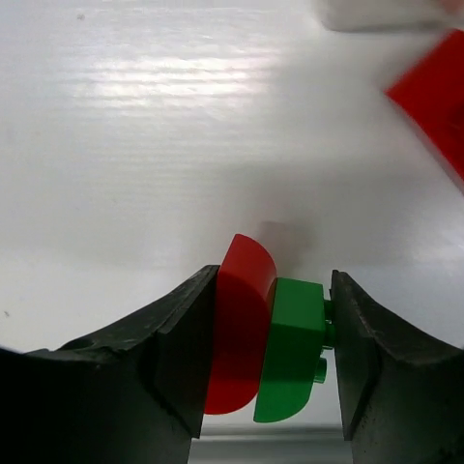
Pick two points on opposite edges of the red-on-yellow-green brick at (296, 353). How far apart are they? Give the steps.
Actual size ≈ 4.9 cm
Endpoints: (286, 418), (309, 282)
Size in the image = √((309 - 286)² + (418 - 282)²) = 138 px
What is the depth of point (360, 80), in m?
0.148
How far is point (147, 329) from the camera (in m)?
0.085
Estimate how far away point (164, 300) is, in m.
0.107
